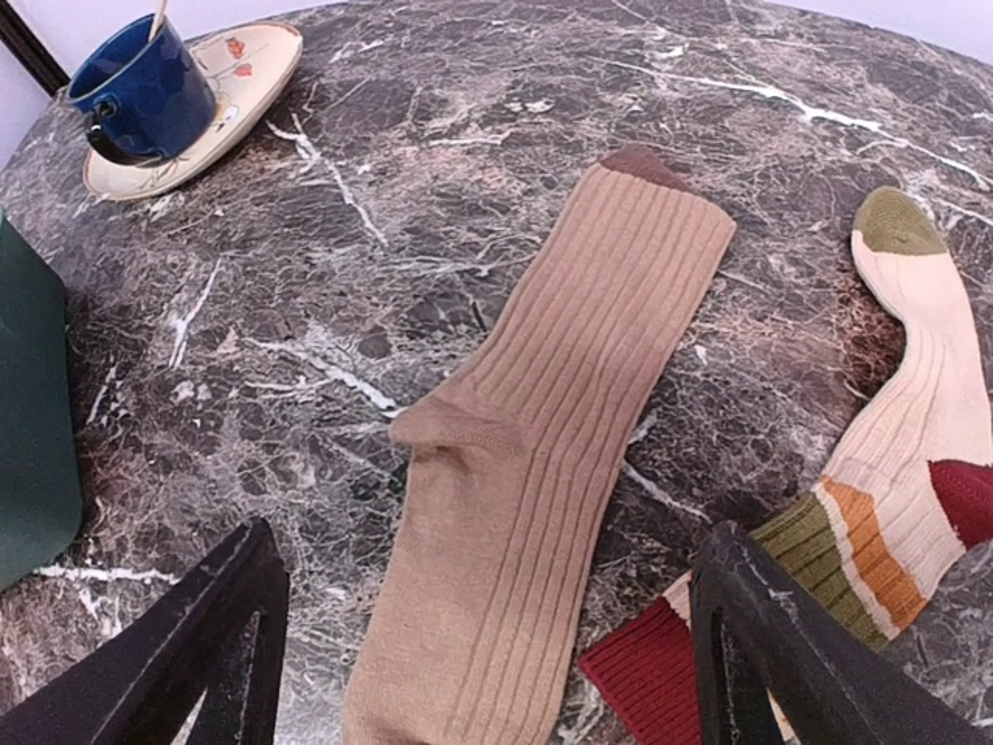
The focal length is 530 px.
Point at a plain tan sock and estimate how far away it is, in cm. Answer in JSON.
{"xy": [518, 441], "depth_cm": 21.2}
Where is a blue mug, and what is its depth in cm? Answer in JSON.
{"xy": [143, 93], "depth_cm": 26.3}
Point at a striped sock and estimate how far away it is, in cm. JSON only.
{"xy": [871, 539], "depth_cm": 16.1}
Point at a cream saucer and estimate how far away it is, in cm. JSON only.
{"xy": [250, 61], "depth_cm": 35.3}
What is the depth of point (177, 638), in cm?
5.1
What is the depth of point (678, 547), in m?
0.186
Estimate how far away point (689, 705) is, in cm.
15.6
